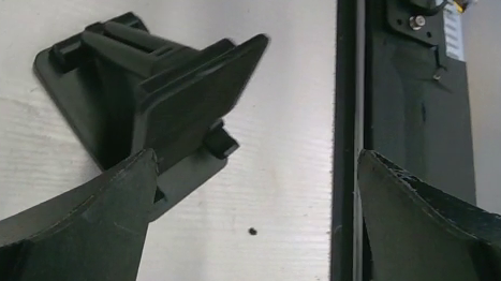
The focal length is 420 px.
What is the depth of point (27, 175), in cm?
22.0
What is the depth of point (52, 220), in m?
0.085
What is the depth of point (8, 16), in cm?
23.3
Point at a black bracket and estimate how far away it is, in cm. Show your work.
Location: (121, 113)
Edges: (120, 16), (225, 160)
Size in the image = √((225 − 120)² + (160 − 16)²) = 178 px
Actual size ≈ 10.8 cm
Depth = focal length × actual size ÷ size in the image = 420 × 10.8 ÷ 178 = 25.5 cm
